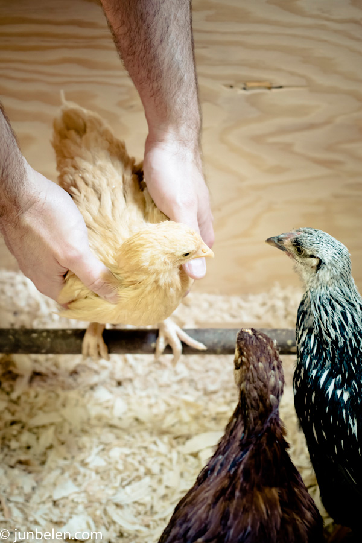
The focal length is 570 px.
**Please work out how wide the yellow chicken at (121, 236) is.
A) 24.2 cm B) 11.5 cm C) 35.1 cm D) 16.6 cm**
B

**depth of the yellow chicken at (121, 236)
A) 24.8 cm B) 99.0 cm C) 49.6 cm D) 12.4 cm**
C

